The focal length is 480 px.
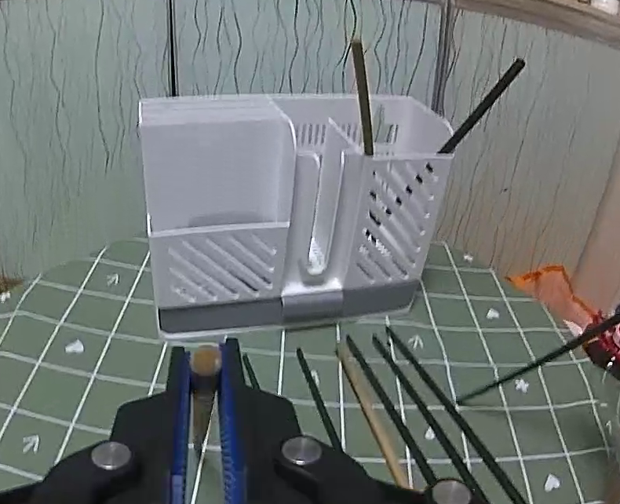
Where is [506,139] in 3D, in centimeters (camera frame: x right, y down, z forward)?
(36.4, -19.6, 80.8)

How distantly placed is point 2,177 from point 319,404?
80.7cm

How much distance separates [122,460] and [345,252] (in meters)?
0.328

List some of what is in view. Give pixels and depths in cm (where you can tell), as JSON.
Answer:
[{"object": "brown chopstick", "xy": [362, 100], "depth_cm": 30.0}, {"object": "black chopstick", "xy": [552, 356]}, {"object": "white utensil holder", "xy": [282, 226], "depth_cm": 35.1}]

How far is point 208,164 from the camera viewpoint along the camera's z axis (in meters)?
0.328

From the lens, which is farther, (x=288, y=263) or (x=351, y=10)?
(x=351, y=10)

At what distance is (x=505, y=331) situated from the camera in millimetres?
451

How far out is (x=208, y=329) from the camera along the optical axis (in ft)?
1.278

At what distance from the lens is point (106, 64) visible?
2.334 feet

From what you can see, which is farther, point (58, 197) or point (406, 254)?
point (58, 197)

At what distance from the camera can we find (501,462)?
32.2 cm

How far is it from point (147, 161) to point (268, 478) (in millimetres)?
282

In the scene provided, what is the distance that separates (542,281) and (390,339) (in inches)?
23.29

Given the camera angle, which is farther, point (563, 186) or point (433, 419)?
point (563, 186)

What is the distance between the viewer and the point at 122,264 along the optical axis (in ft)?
1.512

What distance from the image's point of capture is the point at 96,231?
34.96 inches

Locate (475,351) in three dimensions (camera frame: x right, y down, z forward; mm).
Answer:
(156, 90, 423)

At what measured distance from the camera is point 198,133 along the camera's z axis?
31.5cm
